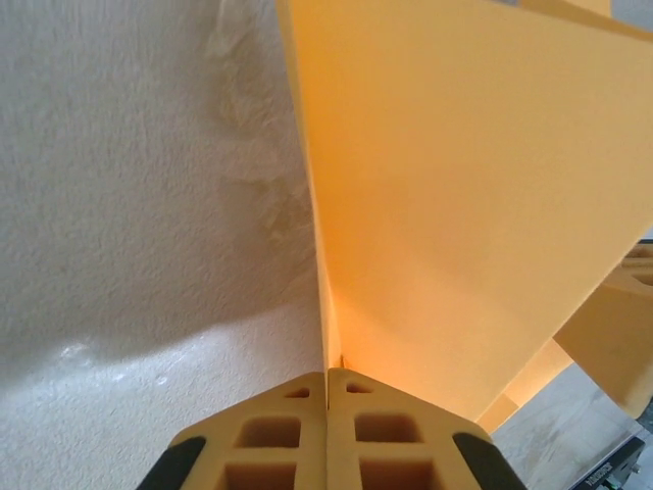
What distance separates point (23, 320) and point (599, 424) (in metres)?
0.430

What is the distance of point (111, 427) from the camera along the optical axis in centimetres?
9.8

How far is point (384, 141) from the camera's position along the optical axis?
0.290 ft

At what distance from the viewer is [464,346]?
106 millimetres

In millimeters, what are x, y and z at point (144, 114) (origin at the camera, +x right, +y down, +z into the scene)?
(-35, -25, 77)

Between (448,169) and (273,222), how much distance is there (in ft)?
0.144

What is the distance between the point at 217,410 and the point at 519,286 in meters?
0.089

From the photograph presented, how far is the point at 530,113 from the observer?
3.26 inches

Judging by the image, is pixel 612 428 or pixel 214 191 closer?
pixel 214 191

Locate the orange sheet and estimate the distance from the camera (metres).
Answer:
(469,194), 0.090 metres

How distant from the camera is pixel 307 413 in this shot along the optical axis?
7.1cm

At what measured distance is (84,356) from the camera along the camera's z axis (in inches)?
3.47

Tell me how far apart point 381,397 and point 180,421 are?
0.205 feet

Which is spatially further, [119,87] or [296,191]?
[296,191]

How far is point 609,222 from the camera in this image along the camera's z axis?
9.4 cm

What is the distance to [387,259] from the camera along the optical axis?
0.100 m

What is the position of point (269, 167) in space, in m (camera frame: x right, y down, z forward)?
(-0.013, -0.018, 0.095)

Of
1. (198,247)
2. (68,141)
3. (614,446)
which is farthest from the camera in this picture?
(614,446)
